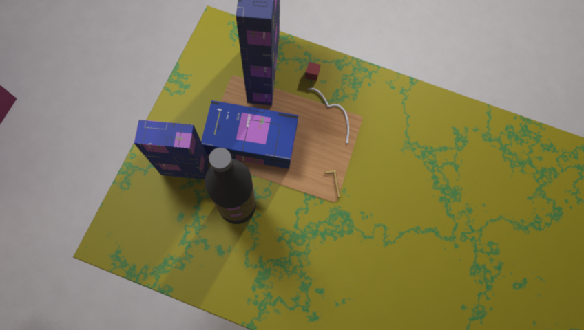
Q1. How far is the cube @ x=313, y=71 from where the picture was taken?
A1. 961 mm.

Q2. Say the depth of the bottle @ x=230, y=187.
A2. 672 mm.

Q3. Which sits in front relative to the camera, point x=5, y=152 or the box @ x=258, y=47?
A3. The box @ x=258, y=47.

